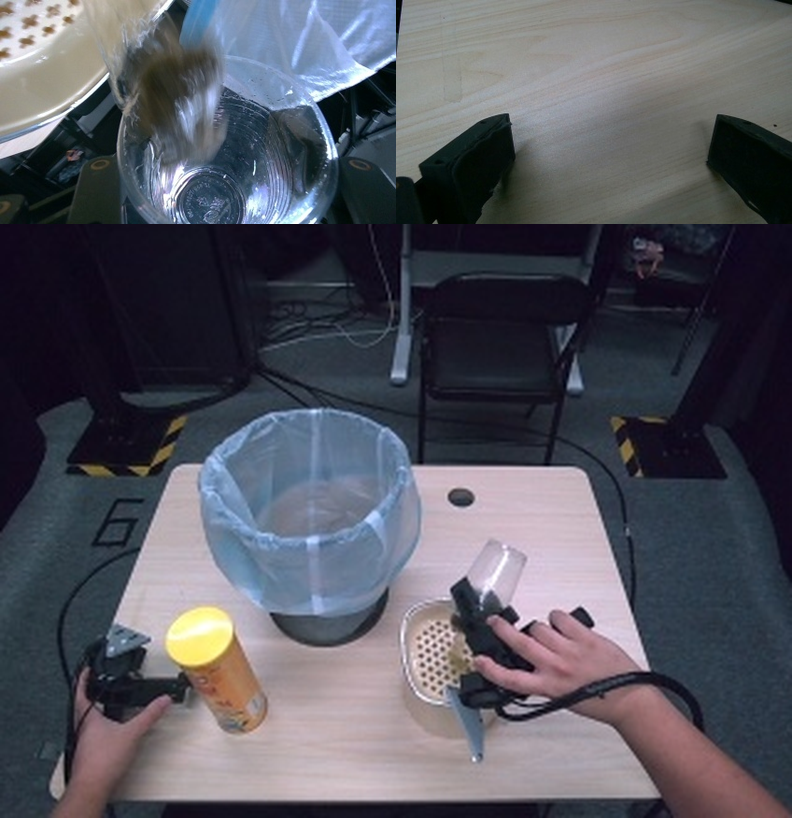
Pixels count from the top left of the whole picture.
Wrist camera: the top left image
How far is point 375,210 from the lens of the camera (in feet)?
0.168
